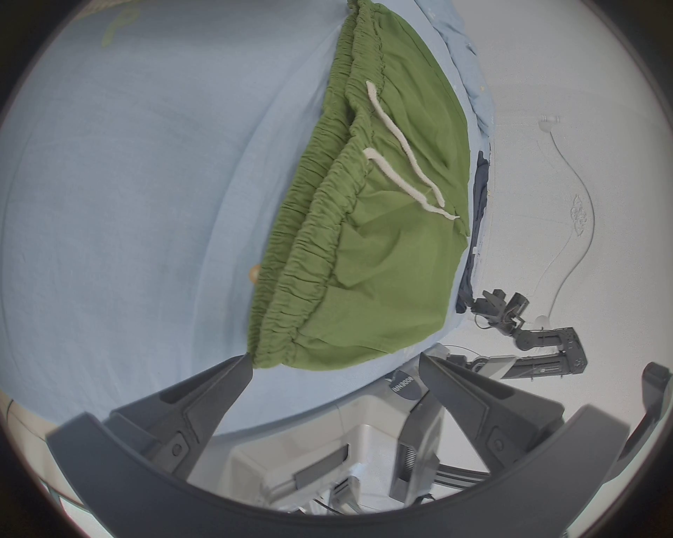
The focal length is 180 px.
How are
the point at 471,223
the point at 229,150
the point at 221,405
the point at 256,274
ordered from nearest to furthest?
the point at 221,405, the point at 229,150, the point at 256,274, the point at 471,223

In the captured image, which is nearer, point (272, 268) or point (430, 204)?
point (272, 268)

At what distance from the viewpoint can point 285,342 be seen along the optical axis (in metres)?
0.108

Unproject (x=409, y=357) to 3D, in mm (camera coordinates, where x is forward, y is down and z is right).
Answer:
(338, 184, 152)

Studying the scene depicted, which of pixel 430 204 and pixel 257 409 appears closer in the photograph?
pixel 257 409

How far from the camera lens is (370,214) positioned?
132mm

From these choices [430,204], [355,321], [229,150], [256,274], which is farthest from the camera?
[430,204]

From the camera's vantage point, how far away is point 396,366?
29.5 centimetres

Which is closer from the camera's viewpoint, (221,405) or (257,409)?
(221,405)

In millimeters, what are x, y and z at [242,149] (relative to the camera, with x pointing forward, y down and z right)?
(81, -65, -51)

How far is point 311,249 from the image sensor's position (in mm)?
102

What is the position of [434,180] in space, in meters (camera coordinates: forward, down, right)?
(0.199, -0.112, 0.124)

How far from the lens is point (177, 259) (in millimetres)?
72

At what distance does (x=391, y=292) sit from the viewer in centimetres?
17.1

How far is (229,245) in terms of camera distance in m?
0.089

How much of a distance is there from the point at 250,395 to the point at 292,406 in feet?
0.169

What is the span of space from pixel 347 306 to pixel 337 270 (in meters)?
0.026

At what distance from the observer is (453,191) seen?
0.805 feet

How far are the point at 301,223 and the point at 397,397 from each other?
0.297 meters

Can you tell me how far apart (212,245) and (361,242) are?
0.302ft

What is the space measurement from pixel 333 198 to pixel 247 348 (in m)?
0.107

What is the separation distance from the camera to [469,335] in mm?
781

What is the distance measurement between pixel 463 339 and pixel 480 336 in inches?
3.86
